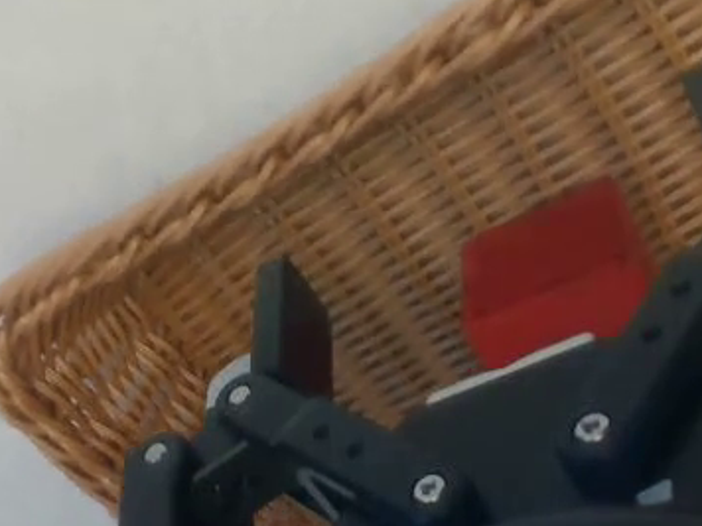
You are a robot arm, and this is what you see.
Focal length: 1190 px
### I'd like the distance from the camera to the cube seen at (553, 266). I need it in cm.
32.4 centimeters

### Give me the range from the camera to the basket seen at (190, 278). I need it in cm.
39.5 centimeters

### What is the distance between the camera and the spot at pixel (697, 14)? I need it in cm.
33.9 centimeters

### From where the camera stands, is the spot at pixel (685, 113) or the spot at pixel (395, 414) closer?
the spot at pixel (685, 113)

### quick q: the spot at pixel (85, 190) under 90 centimeters from the cam? Answer yes or no.
yes

### Could you estimate how far the spot at pixel (367, 355) is from the camera? I need it in cm.
40.2 centimeters

### What's the distance to the spot at pixel (239, 221) from the camera position? I need it in cm.
38.2 centimeters

### How much distance lies between the cube seen at (553, 266) and the basket seen at (190, 278), point to point? I need it in cm.
12.9 centimeters

